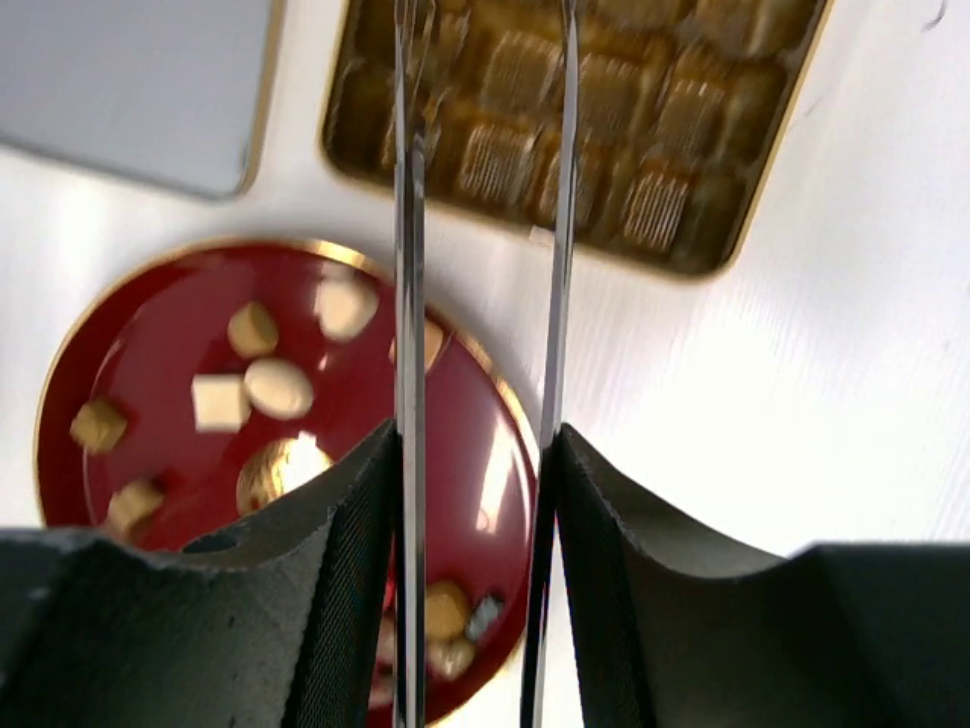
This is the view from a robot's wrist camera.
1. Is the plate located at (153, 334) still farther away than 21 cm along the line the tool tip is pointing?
no
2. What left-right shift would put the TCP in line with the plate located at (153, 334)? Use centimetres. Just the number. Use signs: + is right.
-18.9
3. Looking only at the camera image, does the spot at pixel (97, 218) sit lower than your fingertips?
no
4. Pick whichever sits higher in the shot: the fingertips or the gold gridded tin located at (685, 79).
the gold gridded tin located at (685, 79)
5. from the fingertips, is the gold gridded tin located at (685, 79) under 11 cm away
no
